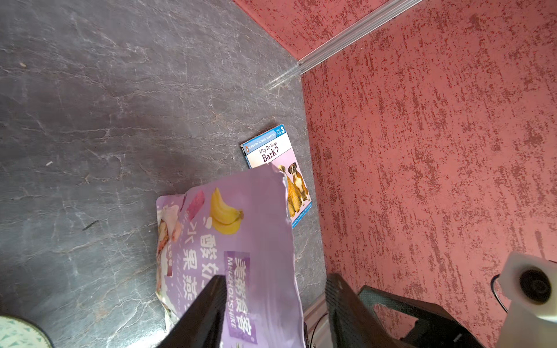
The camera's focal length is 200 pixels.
how far is the hand from the dog book at pixel (269, 148) at the finger tips
(Unit: centimeters) A rough figure will do.
approx. 38 cm
